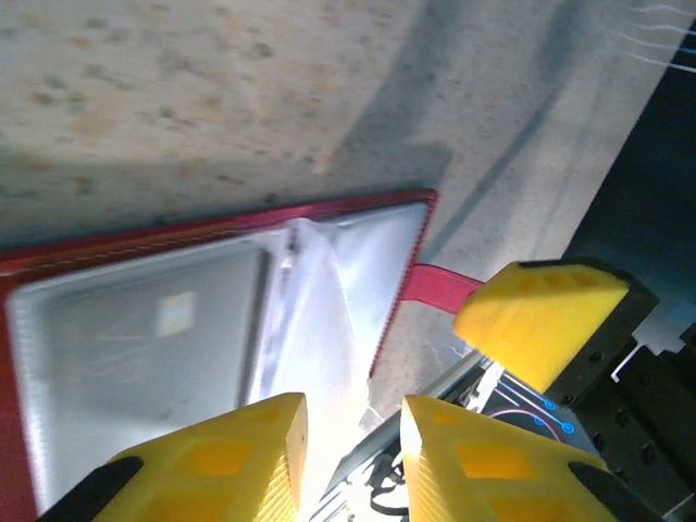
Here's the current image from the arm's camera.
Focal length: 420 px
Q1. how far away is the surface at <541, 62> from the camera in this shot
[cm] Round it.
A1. Approximately 20 centimeters.

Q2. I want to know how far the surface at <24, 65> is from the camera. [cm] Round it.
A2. Approximately 6 centimeters.

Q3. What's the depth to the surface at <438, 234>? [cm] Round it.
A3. Approximately 21 centimeters.

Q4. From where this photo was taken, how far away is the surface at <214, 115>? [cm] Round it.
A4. Approximately 9 centimeters.

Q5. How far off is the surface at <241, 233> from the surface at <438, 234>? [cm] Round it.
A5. Approximately 13 centimeters.

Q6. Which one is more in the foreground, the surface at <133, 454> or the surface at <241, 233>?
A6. The surface at <133, 454>.

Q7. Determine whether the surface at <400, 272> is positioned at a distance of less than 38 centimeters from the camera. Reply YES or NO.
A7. YES.

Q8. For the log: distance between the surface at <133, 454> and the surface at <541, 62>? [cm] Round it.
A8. Approximately 22 centimeters.

